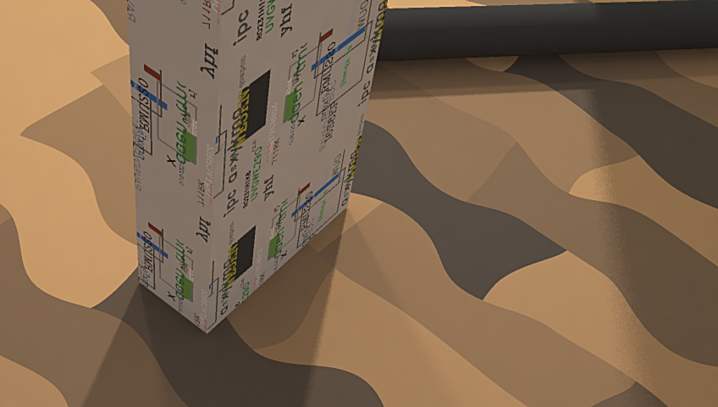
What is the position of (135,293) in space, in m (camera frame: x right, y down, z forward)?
(-0.086, 0.035, 0.398)

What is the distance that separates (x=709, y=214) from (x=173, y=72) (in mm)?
272

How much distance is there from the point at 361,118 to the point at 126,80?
0.435 feet

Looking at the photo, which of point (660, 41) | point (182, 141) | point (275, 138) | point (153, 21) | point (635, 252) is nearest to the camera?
point (153, 21)

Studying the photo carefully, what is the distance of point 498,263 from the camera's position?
1.419ft

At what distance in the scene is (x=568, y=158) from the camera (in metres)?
0.479

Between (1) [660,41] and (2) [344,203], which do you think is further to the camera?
(1) [660,41]

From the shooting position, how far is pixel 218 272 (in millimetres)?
367

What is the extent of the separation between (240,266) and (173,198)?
1.80 inches

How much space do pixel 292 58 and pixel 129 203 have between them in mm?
135

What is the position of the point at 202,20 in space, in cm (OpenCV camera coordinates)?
(-4.3, -5.0, 28.2)

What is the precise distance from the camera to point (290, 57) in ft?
1.058

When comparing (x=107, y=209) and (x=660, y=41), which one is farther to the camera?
(x=660, y=41)

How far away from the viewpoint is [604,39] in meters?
0.516

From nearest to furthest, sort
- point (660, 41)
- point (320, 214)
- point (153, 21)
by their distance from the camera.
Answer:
point (153, 21) → point (320, 214) → point (660, 41)

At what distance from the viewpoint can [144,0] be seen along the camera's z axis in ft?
0.964

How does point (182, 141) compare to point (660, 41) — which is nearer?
point (182, 141)

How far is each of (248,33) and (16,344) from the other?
160mm

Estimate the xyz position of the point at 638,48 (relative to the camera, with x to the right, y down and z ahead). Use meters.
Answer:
(0.142, -0.079, 0.527)

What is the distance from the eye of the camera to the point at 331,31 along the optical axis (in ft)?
1.102

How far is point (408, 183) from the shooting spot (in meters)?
0.455

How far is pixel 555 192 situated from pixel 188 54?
0.723 feet

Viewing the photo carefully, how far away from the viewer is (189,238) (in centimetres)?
35.7
